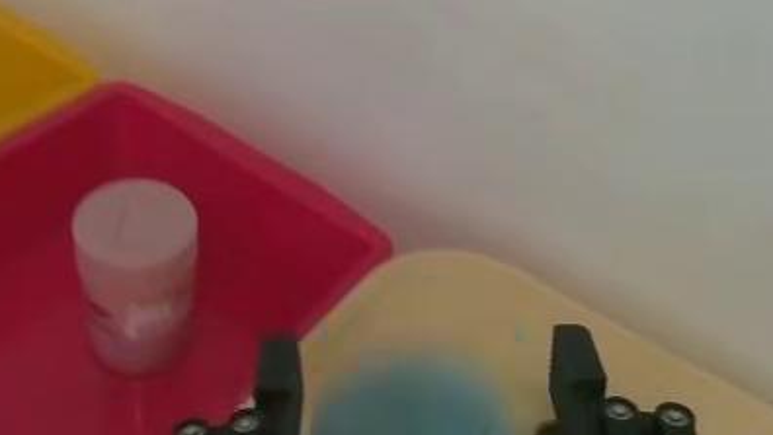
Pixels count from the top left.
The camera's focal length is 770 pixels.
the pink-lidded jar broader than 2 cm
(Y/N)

Y

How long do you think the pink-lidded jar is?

Looks like 9.3 cm.

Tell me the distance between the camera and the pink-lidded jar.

Somewhere near 32.5 cm.

